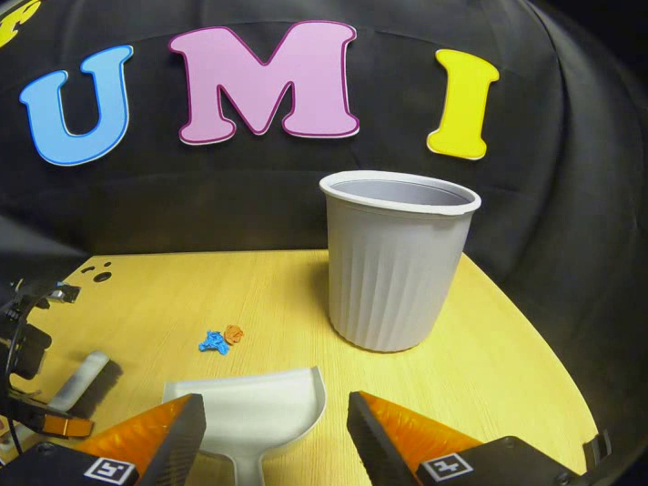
* **dustpan position in the image:** (249, 406)
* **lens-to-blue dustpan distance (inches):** not in the image
* **trash (x, y):** (217, 339)
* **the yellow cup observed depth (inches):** not in frame
* **camera range to the ribbed pale garbage bin (inches):** 12.7
* **lens-to-surface at (405, 312) distance (inches):** 14.3
* **broom (x, y):** (81, 379)
